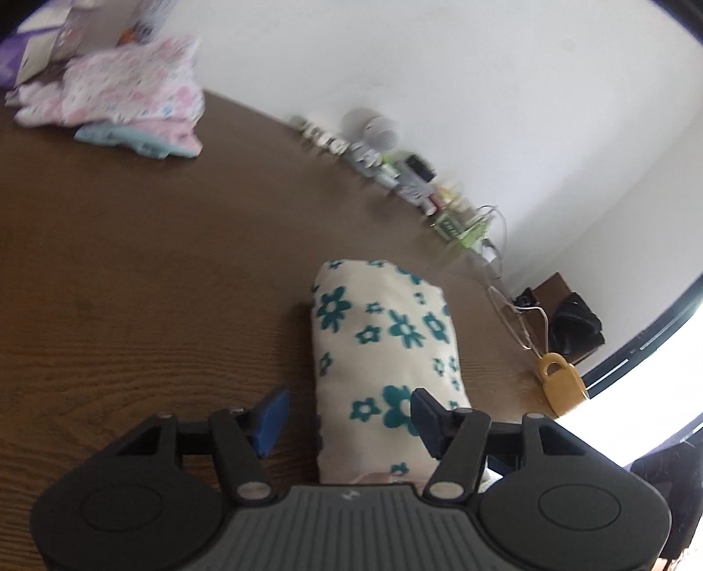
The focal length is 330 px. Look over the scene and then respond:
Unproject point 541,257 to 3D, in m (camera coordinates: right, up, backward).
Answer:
(0.946, 0.304, -1.415)

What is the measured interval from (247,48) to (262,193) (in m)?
0.360

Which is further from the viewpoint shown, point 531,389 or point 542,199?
point 542,199

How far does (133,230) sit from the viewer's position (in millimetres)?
189

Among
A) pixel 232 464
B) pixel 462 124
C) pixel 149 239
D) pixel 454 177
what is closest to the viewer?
pixel 232 464

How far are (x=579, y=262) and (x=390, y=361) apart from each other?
1.654m

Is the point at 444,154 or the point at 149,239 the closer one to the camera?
the point at 149,239

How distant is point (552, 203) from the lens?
3.517ft

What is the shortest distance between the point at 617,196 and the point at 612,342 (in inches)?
29.42

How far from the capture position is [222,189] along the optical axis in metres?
0.290

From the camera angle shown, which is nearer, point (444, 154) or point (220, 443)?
point (220, 443)

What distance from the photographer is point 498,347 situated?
0.539 m

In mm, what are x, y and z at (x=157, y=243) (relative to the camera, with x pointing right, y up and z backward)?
(-138, 53, -198)

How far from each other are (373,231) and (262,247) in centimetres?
23.8

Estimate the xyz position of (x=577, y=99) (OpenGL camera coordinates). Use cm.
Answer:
(71.0, 68.8, -66.6)

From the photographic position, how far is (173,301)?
183 millimetres

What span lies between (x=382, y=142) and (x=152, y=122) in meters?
0.507

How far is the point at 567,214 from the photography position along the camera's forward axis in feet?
3.829

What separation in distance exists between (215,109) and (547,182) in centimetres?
109.7

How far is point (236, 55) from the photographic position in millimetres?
414

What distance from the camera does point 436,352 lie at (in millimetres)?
223

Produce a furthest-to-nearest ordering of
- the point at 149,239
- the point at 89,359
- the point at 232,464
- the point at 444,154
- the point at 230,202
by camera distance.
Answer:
the point at 444,154
the point at 230,202
the point at 149,239
the point at 89,359
the point at 232,464

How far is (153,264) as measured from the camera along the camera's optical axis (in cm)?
18.8
